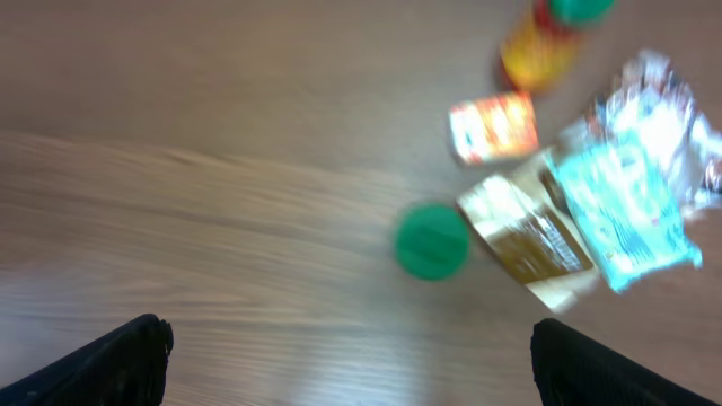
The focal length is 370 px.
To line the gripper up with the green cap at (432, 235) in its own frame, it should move 2.5 in to the right and 3.4 in down.
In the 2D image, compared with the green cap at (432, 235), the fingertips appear lower.
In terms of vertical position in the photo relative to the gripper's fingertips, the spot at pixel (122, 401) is further down.
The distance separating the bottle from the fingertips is 12.0 in.
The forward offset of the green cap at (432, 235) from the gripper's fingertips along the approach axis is 8.1 in.
